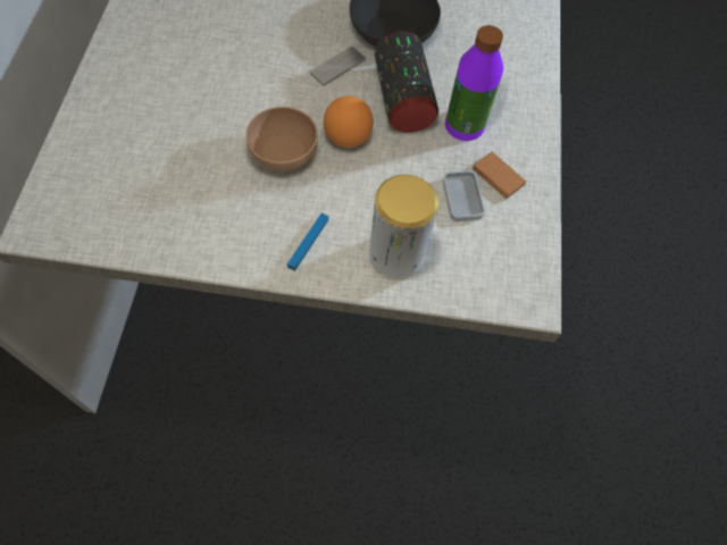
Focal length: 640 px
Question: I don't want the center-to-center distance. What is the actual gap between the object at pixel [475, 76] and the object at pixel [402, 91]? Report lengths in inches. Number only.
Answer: 0.6

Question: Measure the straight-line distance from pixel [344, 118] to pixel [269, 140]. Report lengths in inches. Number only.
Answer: 4.3

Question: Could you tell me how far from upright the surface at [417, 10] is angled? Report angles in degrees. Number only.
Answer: 47

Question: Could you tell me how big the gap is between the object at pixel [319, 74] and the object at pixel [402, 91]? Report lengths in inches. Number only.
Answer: 1.0

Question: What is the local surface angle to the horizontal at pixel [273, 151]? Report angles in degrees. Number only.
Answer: 0

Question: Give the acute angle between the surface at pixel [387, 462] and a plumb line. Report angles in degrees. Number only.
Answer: 90

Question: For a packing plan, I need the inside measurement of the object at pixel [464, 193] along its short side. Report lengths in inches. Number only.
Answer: 1.5

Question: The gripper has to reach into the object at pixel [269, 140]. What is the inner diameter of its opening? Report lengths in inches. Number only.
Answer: 3.3

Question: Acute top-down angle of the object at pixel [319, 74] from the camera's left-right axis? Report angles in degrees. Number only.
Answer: 41

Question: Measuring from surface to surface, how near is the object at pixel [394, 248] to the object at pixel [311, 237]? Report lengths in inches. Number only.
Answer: 2.4

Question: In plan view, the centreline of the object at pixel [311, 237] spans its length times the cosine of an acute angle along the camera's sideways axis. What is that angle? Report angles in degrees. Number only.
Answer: 62

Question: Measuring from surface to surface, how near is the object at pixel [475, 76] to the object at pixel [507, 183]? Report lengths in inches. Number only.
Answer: 1.2

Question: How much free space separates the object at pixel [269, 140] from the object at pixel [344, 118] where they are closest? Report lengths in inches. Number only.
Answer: 0.4

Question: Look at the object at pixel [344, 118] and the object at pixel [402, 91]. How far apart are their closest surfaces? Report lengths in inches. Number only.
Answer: 0.8

